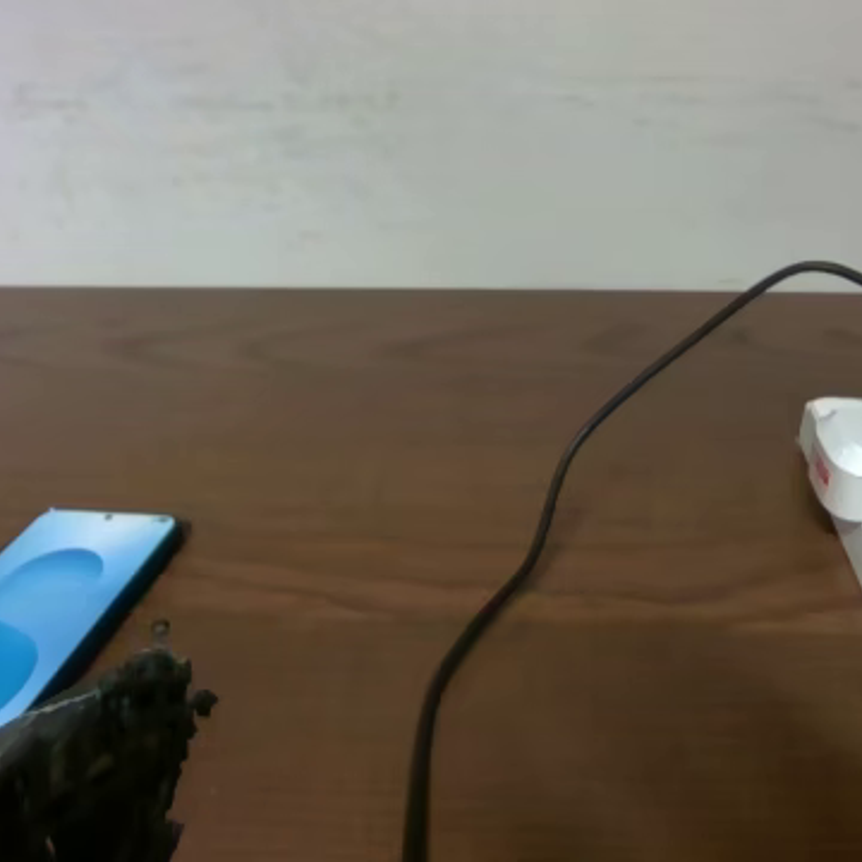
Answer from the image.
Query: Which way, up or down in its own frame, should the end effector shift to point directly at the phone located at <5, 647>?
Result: down
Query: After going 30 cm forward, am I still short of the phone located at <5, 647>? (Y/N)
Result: N
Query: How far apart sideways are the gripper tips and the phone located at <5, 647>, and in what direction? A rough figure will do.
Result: 21 cm left
